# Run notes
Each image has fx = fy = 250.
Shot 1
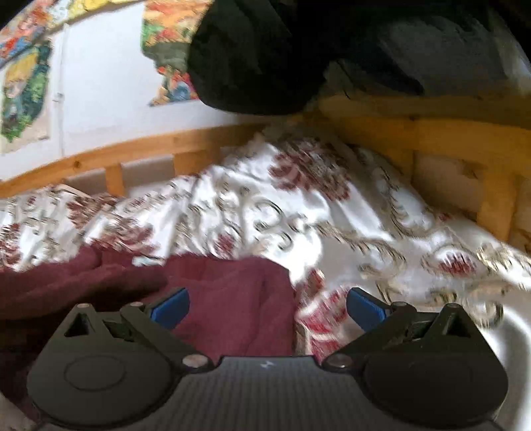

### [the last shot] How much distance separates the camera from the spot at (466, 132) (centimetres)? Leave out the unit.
21.3

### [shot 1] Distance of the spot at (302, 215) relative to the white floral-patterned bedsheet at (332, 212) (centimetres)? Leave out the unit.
4.2

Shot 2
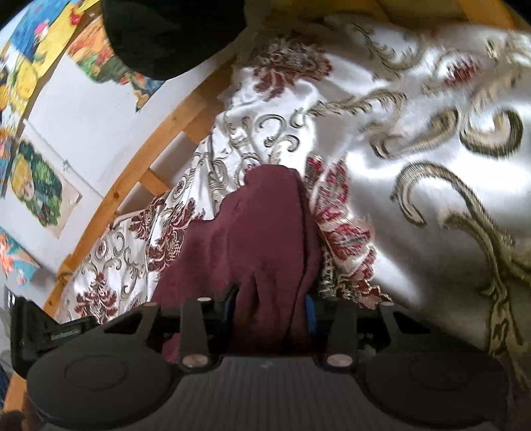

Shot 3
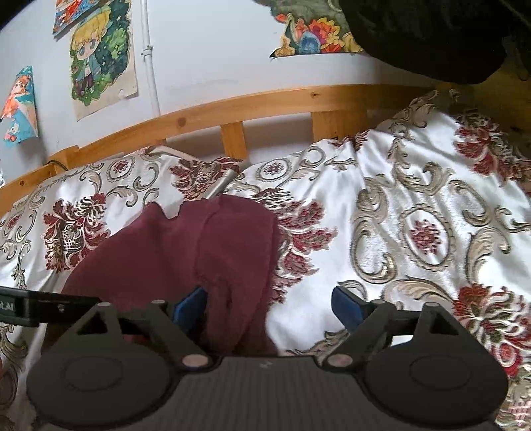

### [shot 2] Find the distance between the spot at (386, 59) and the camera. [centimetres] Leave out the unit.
19.3

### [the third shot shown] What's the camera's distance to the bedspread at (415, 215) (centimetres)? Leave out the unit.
25.0

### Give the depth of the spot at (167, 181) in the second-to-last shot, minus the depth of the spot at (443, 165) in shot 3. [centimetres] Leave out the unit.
39.4

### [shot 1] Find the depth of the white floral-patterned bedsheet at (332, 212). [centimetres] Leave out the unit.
31.6

